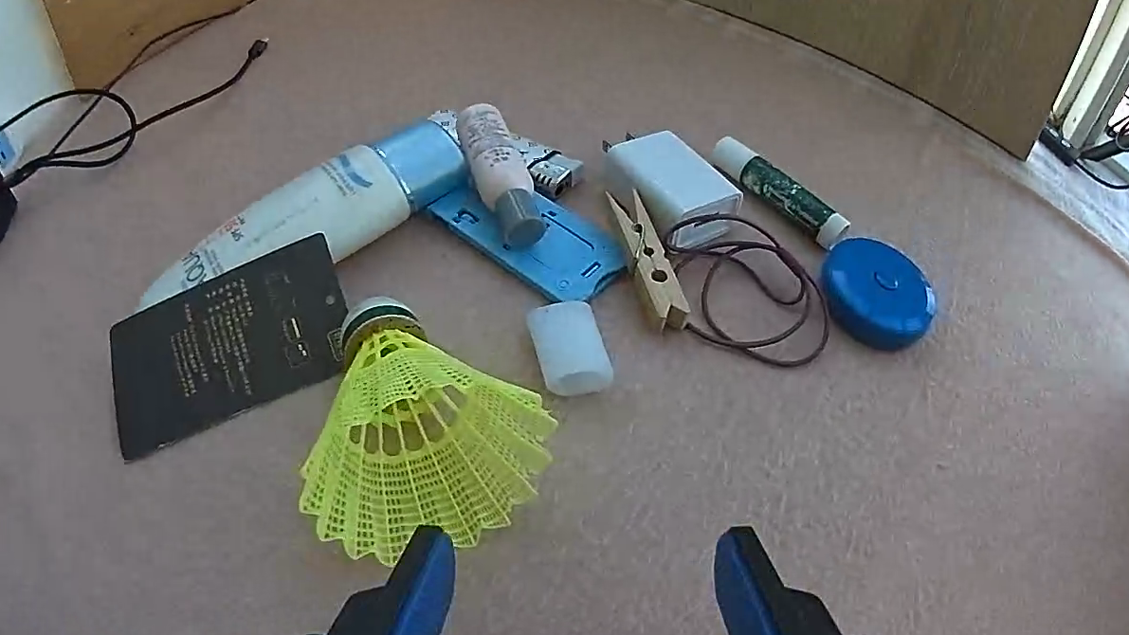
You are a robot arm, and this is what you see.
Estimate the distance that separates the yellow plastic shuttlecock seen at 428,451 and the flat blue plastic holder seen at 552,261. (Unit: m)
0.085 m
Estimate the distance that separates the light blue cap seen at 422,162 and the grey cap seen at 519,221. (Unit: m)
0.050 m
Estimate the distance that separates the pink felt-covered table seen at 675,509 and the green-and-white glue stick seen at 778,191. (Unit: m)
0.146 m
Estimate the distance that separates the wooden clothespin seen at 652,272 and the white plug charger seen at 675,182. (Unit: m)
0.042 m
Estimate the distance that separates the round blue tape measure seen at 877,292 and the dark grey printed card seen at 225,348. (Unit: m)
0.237 m
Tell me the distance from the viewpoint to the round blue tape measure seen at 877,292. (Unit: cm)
20.0 cm
